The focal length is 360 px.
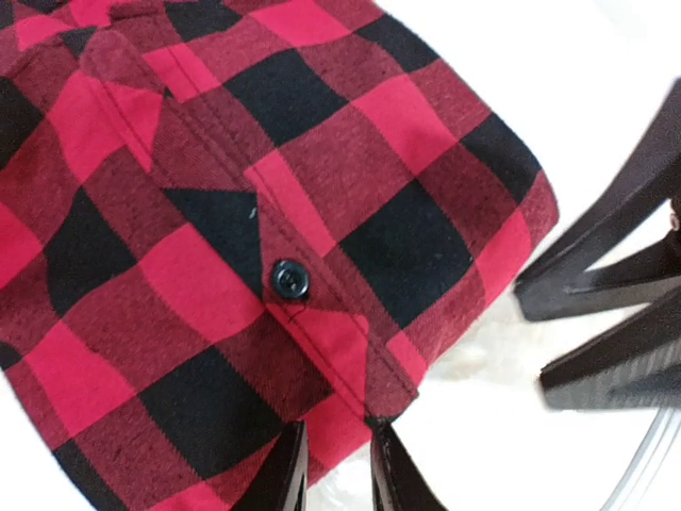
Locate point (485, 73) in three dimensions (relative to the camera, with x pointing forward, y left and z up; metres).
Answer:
(0.212, -0.100, 0.119)

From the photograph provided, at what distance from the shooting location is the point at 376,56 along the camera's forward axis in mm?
160

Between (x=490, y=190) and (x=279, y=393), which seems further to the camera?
(x=490, y=190)

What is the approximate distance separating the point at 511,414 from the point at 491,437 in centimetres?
1.8

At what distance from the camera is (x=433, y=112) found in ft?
0.520

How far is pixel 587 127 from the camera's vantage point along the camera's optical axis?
0.233m

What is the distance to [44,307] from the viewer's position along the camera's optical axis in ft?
0.345

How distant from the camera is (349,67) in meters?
0.153

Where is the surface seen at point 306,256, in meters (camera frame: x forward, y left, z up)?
(0.124, 0.011, -0.002)

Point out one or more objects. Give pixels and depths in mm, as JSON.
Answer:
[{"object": "plaid shirt", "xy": [213, 213], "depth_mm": 118}]

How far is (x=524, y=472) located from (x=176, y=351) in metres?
0.203

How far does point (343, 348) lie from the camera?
123 mm

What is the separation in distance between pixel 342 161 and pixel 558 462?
226 mm

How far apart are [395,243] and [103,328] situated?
111 mm

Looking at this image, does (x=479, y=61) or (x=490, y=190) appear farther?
(x=479, y=61)

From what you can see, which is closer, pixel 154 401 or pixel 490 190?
pixel 154 401

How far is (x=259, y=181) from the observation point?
0.406 feet

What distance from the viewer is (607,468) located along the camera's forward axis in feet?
0.612
